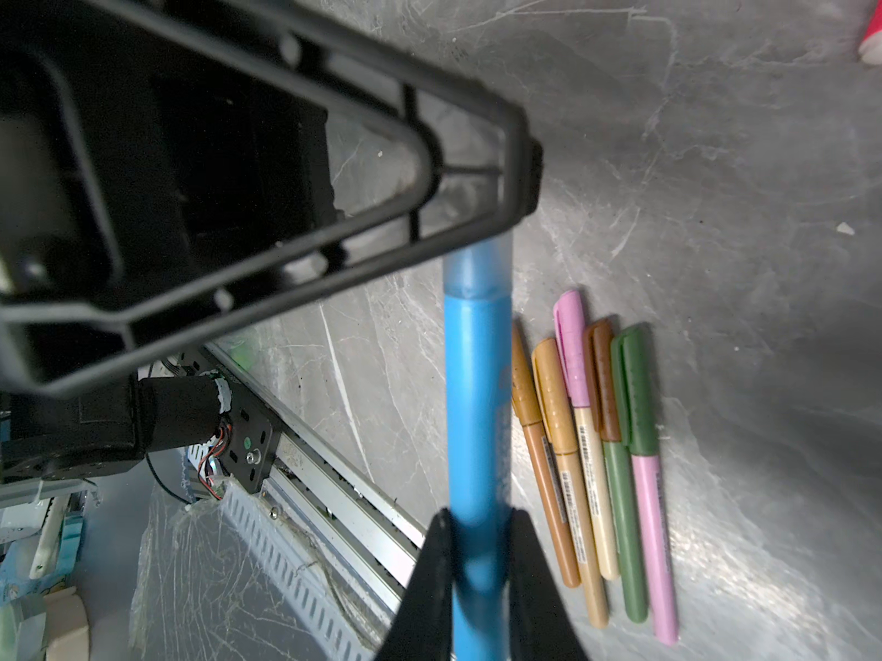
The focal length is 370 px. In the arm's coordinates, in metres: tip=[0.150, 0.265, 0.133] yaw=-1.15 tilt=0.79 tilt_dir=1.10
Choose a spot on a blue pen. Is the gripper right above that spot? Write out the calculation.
Blue pen: at (476, 401)
Going straight down, the gripper lands at: (593, 447)
Gap right in the image ≈ 0.012 m (measured parallel to the ground, though from here the point appears left of the landing spot)
Gap up in the image ≈ 0.032 m
Image right, in the arm's axes = (cos(yaw), sin(yaw)) = (cos(-1.15), sin(-1.15)) = (0.408, -0.913)
Image up, in the arm's axes = (-sin(yaw), cos(yaw)) = (0.913, 0.408)
Move = gap right · image right + gap up · image up = 0.012 · (0.408, -0.913) + 0.032 · (0.913, 0.408) = (0.034, 0.002) m
Goal = tip + move = (0.150, 0.265) + (0.034, 0.002) = (0.184, 0.267) m
Length of the move = √(0.034² + 0.002²) = 0.034 m
Lined up (within 0.02 m)? 0.034 ≥ 0.02, so no
